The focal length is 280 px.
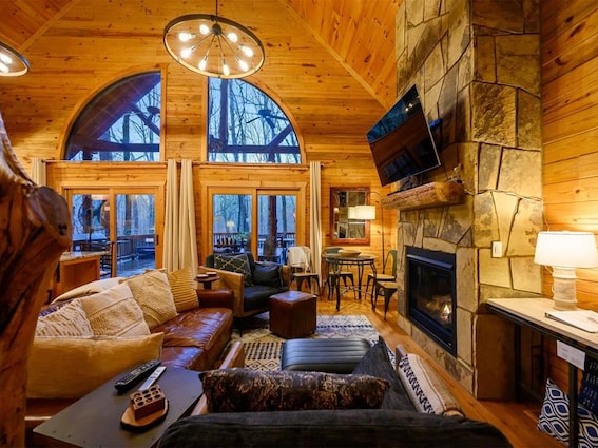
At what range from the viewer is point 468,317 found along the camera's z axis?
7.17 ft

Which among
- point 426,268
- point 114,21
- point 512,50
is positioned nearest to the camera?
point 512,50

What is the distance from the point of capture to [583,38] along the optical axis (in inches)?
71.4

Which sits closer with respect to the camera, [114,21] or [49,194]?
[49,194]

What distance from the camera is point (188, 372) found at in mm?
1409

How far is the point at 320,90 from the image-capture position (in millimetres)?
5306

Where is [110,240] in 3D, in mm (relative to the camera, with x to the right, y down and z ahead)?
(-3466, 308, 5234)

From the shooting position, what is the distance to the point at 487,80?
216 cm

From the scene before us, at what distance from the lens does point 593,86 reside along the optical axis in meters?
1.75

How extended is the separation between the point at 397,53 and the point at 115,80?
4.95m

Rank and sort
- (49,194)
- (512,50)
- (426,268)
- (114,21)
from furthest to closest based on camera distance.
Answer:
(114,21) > (426,268) > (512,50) > (49,194)

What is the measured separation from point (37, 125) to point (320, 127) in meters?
5.12

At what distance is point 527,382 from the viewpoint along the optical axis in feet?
6.95

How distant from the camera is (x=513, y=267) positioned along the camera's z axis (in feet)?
7.02

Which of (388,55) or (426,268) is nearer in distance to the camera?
(426,268)

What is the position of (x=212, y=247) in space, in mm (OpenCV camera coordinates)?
(-1613, 432, 5301)

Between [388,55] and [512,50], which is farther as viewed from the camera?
[388,55]

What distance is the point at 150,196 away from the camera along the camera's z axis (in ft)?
17.2

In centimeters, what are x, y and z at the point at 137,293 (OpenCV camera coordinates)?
(-135, 58, 239)

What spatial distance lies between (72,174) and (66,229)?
5810 millimetres

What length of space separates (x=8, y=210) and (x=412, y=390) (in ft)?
4.68

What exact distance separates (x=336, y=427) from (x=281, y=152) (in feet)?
16.8

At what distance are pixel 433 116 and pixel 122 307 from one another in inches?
124
